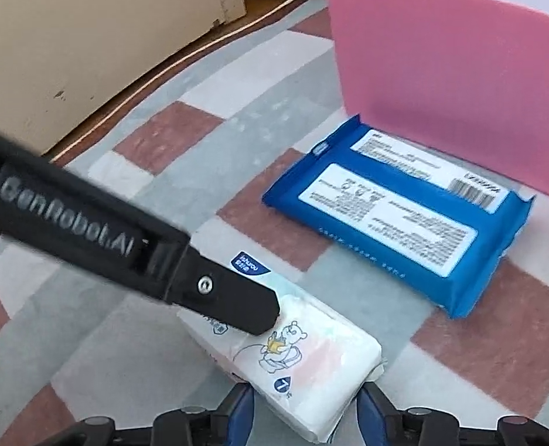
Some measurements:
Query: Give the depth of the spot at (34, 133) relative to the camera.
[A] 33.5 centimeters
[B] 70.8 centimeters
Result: [A] 33.5 centimeters
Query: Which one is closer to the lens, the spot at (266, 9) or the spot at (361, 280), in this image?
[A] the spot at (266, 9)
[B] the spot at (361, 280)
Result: [B] the spot at (361, 280)
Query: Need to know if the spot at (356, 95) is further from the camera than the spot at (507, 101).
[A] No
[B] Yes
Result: [B] Yes
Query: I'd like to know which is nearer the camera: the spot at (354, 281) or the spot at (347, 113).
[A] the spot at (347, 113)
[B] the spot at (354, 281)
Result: [B] the spot at (354, 281)
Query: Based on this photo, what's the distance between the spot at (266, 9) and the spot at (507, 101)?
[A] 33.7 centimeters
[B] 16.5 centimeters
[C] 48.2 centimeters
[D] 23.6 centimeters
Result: [A] 33.7 centimeters
